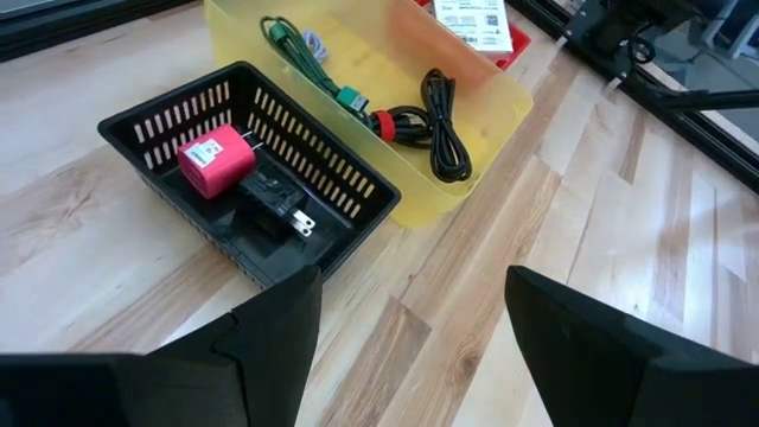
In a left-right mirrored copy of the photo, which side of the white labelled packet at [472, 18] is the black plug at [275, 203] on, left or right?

Right.

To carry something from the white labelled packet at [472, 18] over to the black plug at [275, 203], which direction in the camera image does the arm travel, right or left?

Left.

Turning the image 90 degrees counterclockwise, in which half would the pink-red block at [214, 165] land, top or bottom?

Bottom.

